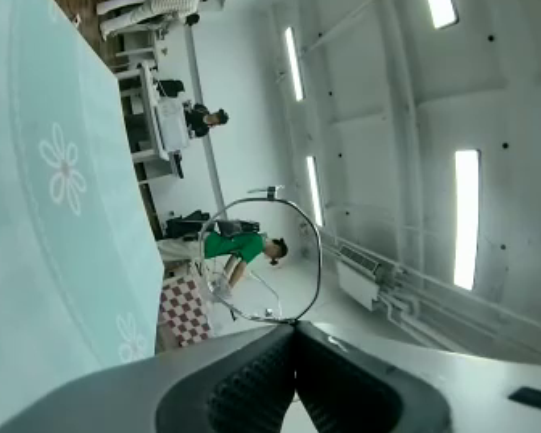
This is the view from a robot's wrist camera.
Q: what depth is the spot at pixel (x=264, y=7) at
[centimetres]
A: 428.3 centimetres
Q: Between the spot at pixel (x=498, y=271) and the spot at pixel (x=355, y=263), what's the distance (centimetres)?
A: 187.9 centimetres
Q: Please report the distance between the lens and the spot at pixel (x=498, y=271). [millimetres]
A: 2010 millimetres
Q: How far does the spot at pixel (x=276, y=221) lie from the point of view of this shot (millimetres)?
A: 5184 millimetres
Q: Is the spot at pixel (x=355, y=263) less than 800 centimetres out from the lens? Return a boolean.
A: True
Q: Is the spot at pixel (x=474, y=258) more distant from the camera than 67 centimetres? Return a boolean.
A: True
